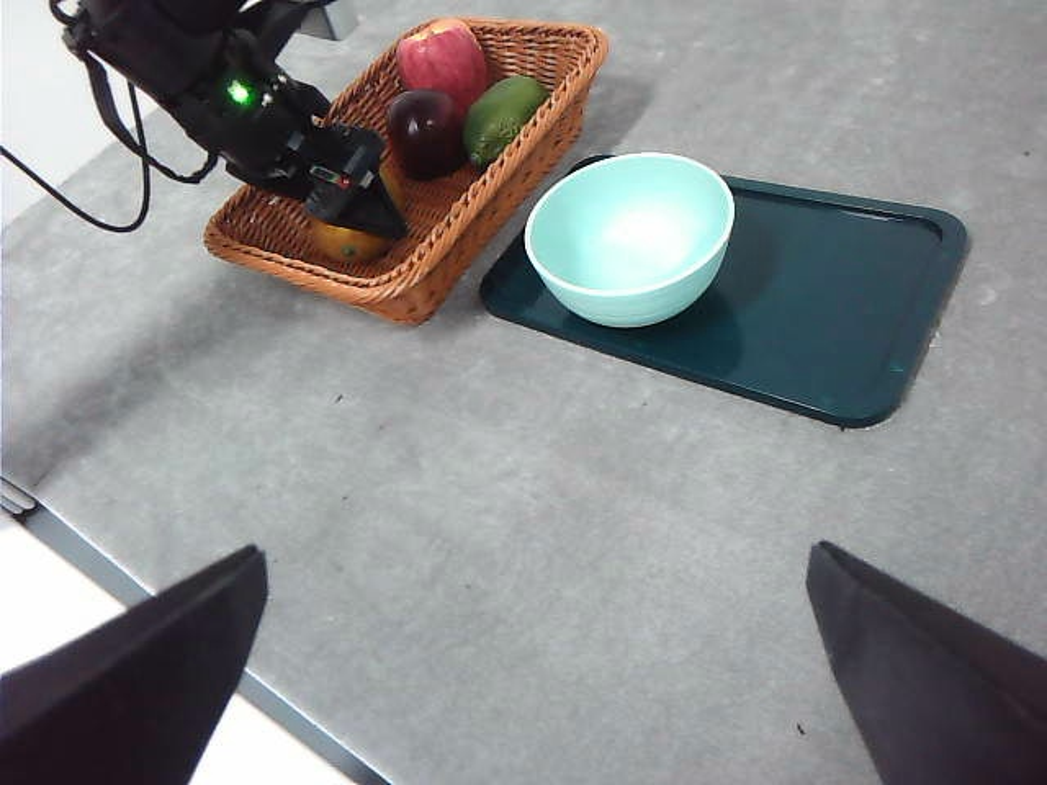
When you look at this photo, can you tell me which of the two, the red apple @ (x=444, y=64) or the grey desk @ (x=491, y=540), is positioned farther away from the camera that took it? The red apple lies farther out.
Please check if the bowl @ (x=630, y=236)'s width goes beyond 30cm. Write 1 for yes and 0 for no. 0
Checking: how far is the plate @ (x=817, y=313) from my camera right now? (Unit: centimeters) I'd say 41.9cm.
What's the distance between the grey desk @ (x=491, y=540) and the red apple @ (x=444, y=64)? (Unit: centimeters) The distance is about 37.5cm.
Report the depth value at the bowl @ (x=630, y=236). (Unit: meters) Its depth is about 0.471m.
